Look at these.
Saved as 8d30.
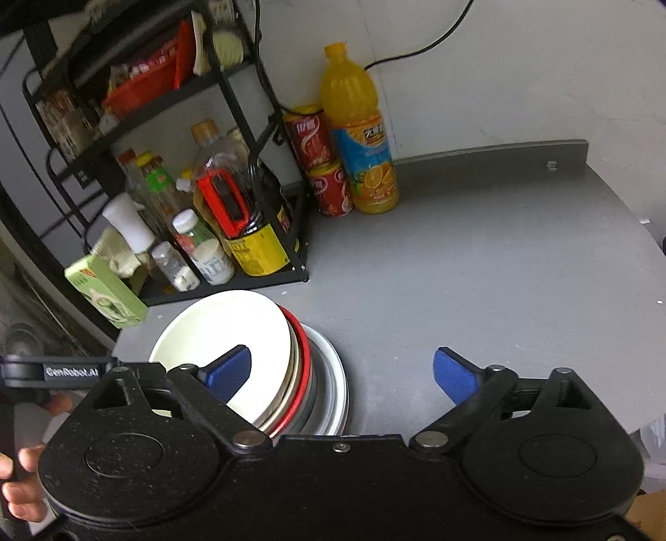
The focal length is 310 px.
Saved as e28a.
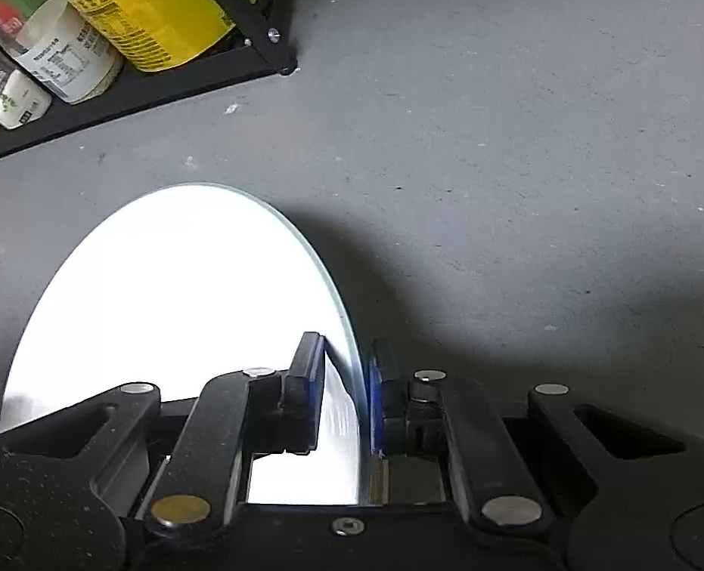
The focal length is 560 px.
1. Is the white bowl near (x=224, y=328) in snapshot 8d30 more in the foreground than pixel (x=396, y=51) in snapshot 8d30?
yes
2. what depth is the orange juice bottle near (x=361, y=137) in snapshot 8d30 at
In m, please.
The orange juice bottle near (x=361, y=137) in snapshot 8d30 appears at a camera distance of 0.401 m.
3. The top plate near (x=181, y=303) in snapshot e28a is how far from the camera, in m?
From where the picture was taken, the top plate near (x=181, y=303) in snapshot e28a is about 0.199 m away.
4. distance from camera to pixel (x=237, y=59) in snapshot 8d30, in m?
Pixel (x=237, y=59) in snapshot 8d30 lies at roughly 0.320 m from the camera.
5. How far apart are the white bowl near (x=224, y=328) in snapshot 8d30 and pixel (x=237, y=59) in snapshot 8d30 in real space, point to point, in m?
The 3D distance between the white bowl near (x=224, y=328) in snapshot 8d30 and pixel (x=237, y=59) in snapshot 8d30 comes to 0.345 m.
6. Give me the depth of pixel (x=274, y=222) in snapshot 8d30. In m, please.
The distance between the camera and pixel (x=274, y=222) in snapshot 8d30 comes out to 0.366 m.
